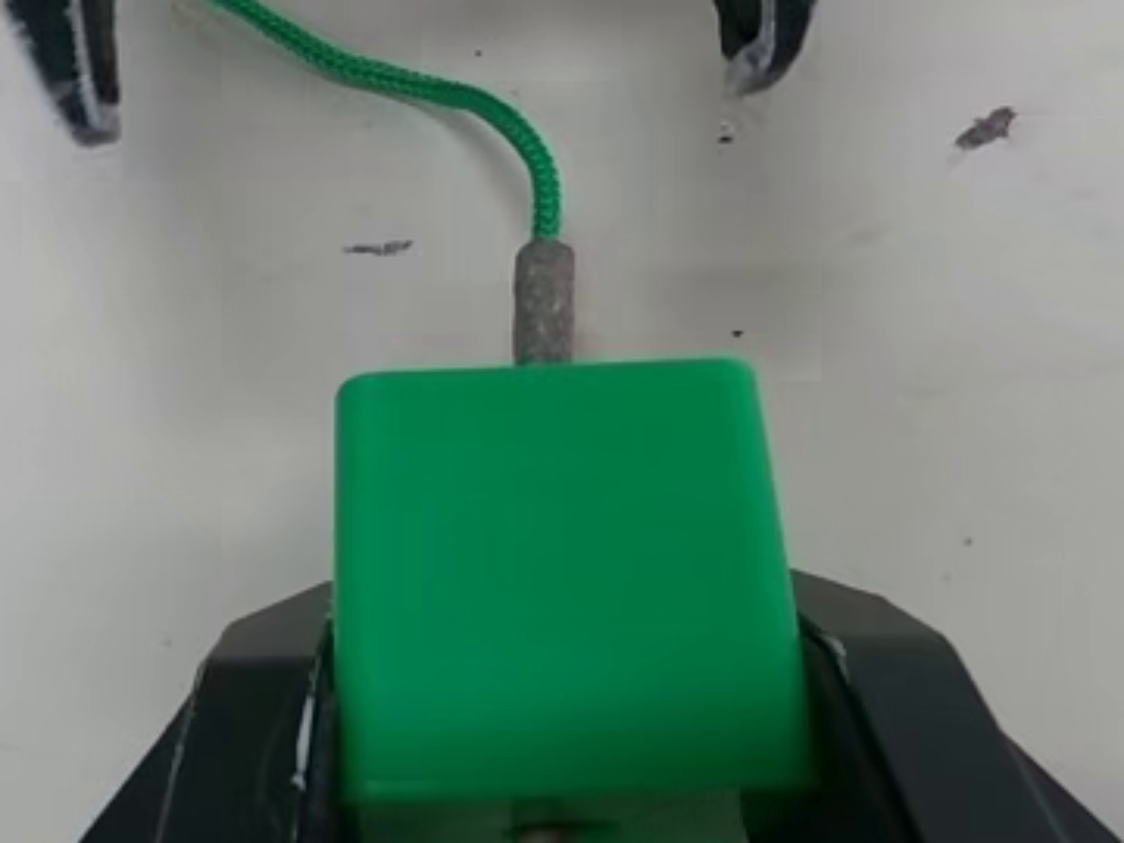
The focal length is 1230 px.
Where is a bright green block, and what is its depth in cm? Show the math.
Location: (563, 569)
Edges: (334, 623), (792, 602)
Size in the image = sqrt((792 - 334)^2 + (623 - 602)^2) = 458 px
True size ≈ 2.8 cm
Depth = focal length * true size / size in the image = 1230 * 2.8 / 458 = 7.5 cm
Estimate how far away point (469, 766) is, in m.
0.071
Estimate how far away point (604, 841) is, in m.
0.084
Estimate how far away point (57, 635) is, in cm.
10.3
